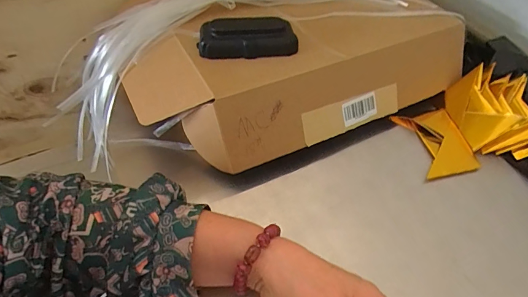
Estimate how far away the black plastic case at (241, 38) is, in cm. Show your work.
Endpoints: (197, 43), (298, 39)
True size: about 11.2 cm
Apparent size = sqrt((298 - 197)^2 + (43 - 39)^2) = 101 px
Focal length: about 350 px
Depth = focal length * true size / apparent size = 350 * 11.2 / 101 = 38.8 cm
